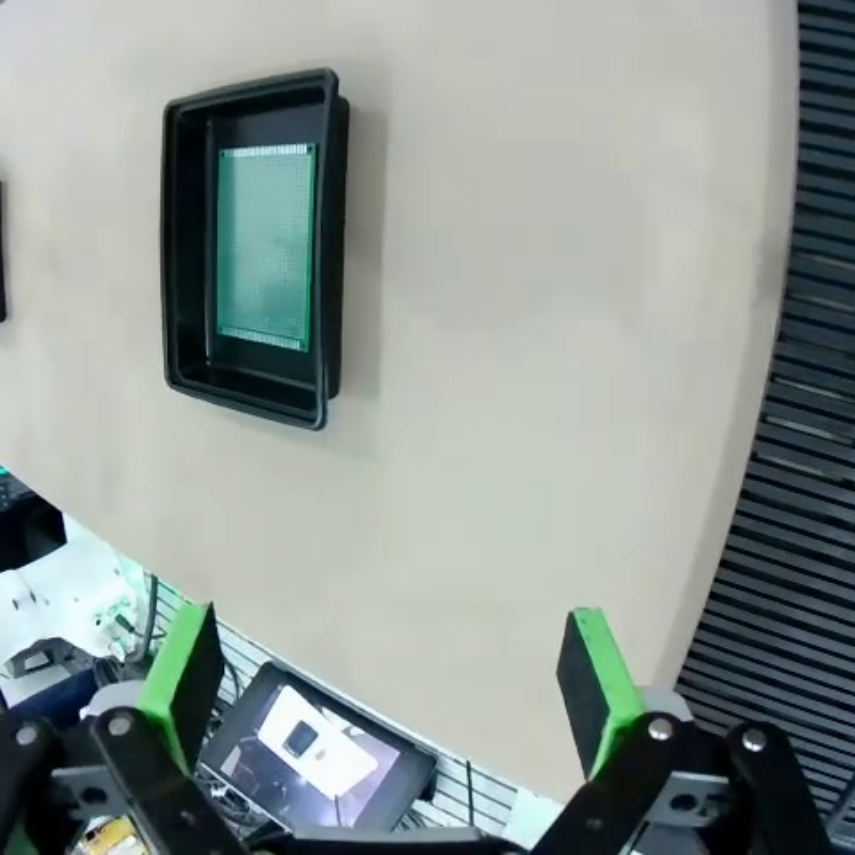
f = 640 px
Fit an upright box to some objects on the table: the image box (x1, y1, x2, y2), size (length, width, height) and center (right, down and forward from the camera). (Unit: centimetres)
1. black plastic tray: [162, 69, 349, 429]; [18.8, 13.8, 3.2]; [-9.8, -10.4, 34.7] cm

